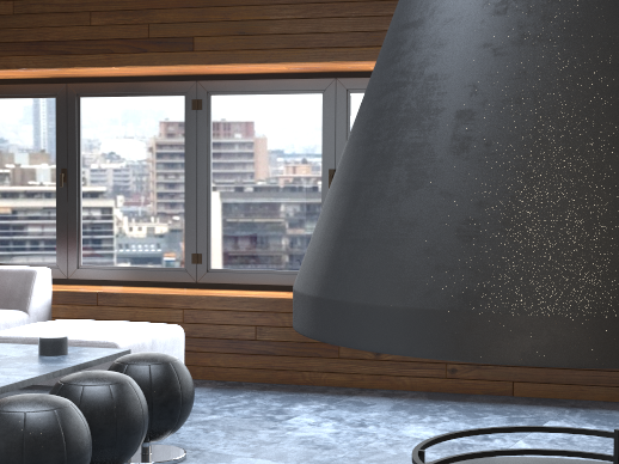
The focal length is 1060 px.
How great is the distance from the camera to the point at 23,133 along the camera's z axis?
754 cm

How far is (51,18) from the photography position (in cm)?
691

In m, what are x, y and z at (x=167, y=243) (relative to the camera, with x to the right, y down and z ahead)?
(-0.95, 0.08, 7.23)

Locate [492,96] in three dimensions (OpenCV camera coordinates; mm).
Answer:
(337, -249, 1935)

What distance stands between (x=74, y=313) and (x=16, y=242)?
0.96 m

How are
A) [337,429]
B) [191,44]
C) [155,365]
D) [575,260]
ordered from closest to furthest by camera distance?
[575,260], [155,365], [337,429], [191,44]

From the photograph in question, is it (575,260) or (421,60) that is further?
(421,60)

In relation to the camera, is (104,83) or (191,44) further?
(104,83)

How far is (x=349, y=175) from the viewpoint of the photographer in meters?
2.17

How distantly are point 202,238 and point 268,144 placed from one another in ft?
2.54

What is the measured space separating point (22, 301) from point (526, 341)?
536 centimetres

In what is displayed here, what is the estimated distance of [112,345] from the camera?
5.19m

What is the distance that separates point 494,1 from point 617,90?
298mm

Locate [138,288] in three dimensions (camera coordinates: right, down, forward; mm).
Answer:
(-1138, 379, 7123)

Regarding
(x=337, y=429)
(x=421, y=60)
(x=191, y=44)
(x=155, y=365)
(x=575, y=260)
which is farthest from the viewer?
(x=191, y=44)

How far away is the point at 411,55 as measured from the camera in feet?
6.92

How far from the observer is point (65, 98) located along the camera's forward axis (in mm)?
7411

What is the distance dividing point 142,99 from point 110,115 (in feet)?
0.85

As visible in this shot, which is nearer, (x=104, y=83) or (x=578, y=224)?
(x=578, y=224)

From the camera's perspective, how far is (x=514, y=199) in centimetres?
185

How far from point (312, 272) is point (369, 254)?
8.2 inches

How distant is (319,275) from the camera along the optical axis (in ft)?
6.98

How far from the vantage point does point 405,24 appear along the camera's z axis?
218 centimetres
